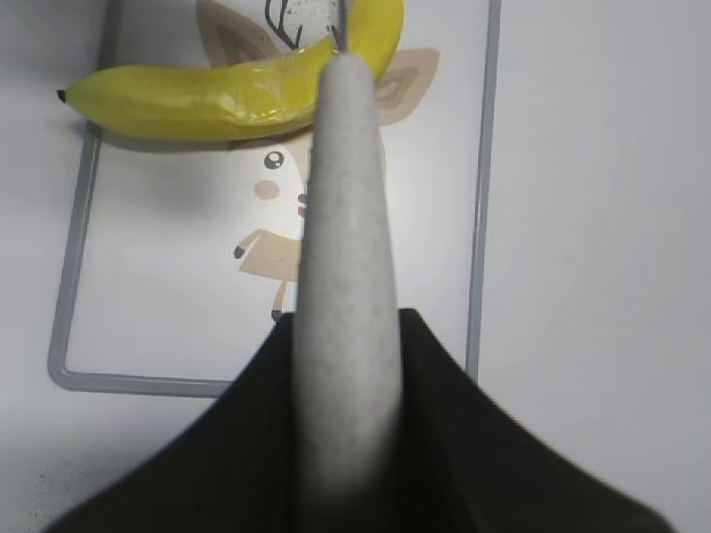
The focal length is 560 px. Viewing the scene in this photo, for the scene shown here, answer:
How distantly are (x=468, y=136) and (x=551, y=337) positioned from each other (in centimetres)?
12.8

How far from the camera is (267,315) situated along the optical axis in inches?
11.72

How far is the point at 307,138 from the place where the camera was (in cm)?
30.9

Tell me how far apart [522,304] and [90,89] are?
0.836 ft

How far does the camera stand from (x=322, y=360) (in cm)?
9.6

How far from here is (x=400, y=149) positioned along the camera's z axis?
32.1 centimetres

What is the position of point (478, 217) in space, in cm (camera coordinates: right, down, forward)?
(7.2, -2.9, 32.9)

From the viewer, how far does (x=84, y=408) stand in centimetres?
28.1

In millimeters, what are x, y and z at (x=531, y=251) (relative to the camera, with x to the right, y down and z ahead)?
(105, -9, 337)

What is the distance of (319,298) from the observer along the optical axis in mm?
101

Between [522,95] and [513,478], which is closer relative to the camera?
[513,478]

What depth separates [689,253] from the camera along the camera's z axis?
0.358m

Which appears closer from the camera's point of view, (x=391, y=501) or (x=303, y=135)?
(x=391, y=501)

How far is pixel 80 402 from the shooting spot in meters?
0.281

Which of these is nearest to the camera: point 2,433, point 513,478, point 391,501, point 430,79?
point 513,478

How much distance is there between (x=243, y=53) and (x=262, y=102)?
0.047 m

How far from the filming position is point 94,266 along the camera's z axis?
282mm

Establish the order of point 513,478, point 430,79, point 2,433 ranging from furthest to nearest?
point 430,79
point 2,433
point 513,478

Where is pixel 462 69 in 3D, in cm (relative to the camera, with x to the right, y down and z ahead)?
(6.4, -11.8, 33.3)

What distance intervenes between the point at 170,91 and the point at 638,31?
295mm

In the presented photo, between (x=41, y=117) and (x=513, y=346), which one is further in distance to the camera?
(x=513, y=346)

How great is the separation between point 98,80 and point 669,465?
0.379 m

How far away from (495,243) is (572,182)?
65 millimetres
